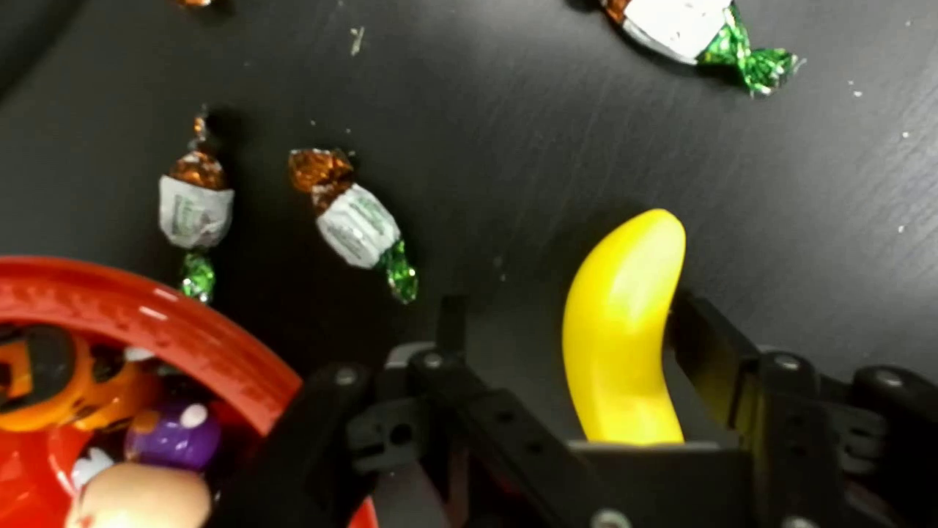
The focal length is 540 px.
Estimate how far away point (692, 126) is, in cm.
15.3
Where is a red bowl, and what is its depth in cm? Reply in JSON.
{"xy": [89, 298], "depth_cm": 13.4}
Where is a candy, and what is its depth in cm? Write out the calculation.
Location: (356, 224)
Edges: (298, 150), (413, 299)
Size in the image = √((413 − 298)² + (299 − 150)²) = 188 px
True size ≈ 5.8 cm
Distance from the camera = focal length × true size ÷ size in the image = 540 × 5.8 ÷ 188 = 16.7 cm
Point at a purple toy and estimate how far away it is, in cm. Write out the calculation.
Location: (174, 433)
Edges: (168, 465), (178, 400)
Size in the image = √((178 − 168)² + (465 − 400)²) = 66 px
True size ≈ 2.0 cm
Distance from the camera = focal length × true size ÷ size in the image = 540 × 2.0 ÷ 66 = 16.4 cm
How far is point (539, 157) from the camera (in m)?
0.16
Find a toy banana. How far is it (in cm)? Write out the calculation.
Location: (623, 287)
Edges: (563, 326), (664, 327)
Size in the image = √((664 − 563)² + (327 − 326)²) = 101 px
True size ≈ 2.9 cm
Distance from the camera = focal length × true size ÷ size in the image = 540 × 2.9 ÷ 101 = 15.5 cm
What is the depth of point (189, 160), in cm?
16.6
